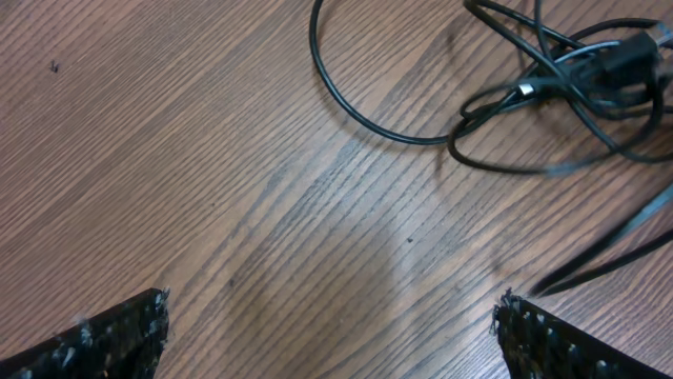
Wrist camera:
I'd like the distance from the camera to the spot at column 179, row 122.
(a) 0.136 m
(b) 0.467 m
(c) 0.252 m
c
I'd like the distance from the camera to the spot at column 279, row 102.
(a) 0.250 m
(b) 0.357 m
a
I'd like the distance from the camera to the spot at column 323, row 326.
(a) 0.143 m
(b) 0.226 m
b
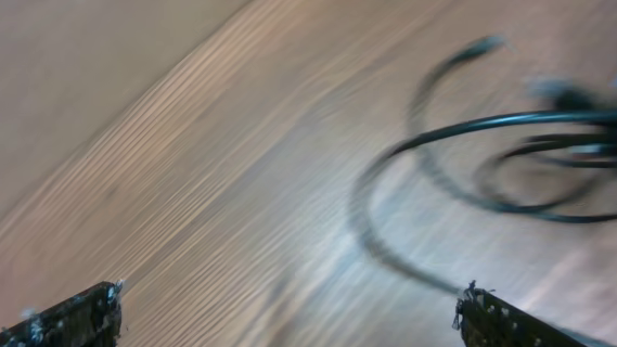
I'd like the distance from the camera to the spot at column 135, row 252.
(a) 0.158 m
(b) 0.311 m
b
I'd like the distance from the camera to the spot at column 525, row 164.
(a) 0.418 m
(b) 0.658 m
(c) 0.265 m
c
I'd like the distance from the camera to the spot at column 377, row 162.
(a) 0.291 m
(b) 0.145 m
a
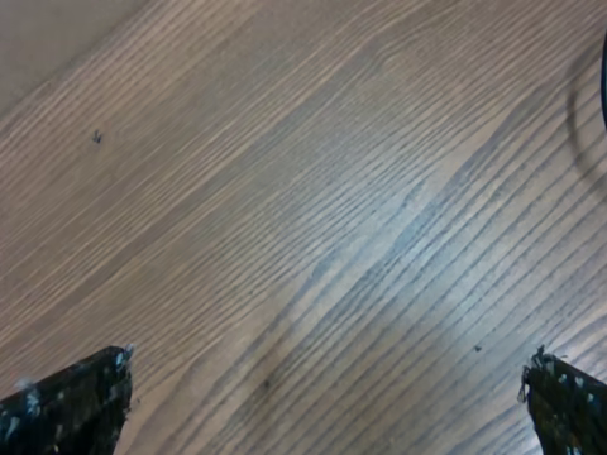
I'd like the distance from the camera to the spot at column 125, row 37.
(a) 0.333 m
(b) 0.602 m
a
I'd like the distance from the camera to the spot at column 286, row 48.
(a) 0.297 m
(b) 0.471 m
a
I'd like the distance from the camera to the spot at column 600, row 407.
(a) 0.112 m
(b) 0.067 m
b
